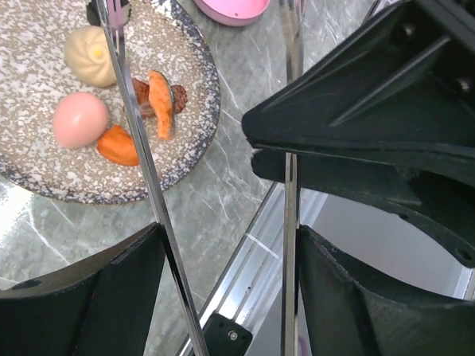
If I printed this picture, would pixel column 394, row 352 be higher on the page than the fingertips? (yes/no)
no
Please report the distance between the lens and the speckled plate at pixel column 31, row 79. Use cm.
about 31.4 cm
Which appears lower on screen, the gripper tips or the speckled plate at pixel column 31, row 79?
the gripper tips
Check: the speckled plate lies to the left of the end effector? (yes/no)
yes
